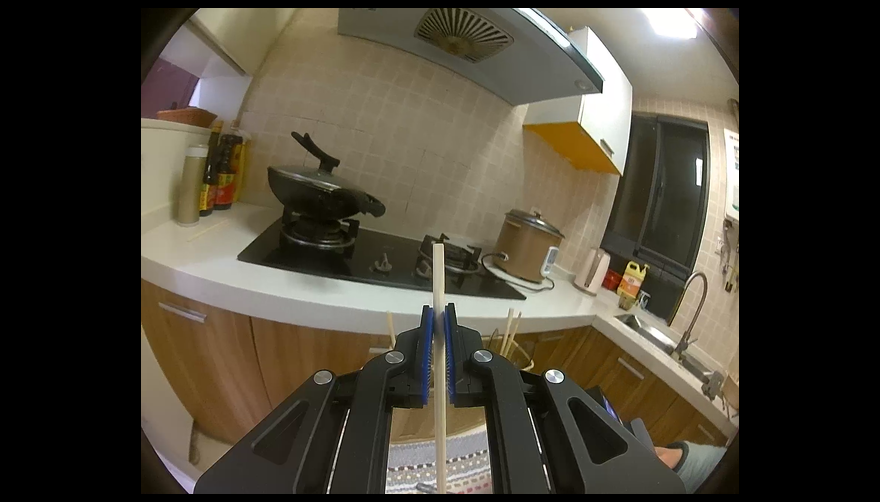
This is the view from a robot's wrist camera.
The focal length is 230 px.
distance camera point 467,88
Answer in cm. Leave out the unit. 81.4
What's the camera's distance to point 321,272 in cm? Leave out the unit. 39.4
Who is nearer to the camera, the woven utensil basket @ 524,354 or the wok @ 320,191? woven utensil basket
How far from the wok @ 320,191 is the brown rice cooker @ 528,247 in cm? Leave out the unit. 71.4
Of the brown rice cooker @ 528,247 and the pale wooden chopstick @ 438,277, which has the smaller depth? pale wooden chopstick
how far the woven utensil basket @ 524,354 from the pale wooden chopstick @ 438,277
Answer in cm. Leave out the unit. 23.6
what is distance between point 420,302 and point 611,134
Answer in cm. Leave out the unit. 118.9
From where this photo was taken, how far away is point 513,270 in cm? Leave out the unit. 85.7
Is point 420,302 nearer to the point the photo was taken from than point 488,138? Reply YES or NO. YES
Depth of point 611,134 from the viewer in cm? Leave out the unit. 78.6
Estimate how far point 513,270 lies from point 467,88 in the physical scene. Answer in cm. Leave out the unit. 81.4
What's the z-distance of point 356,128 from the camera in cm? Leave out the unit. 72.8
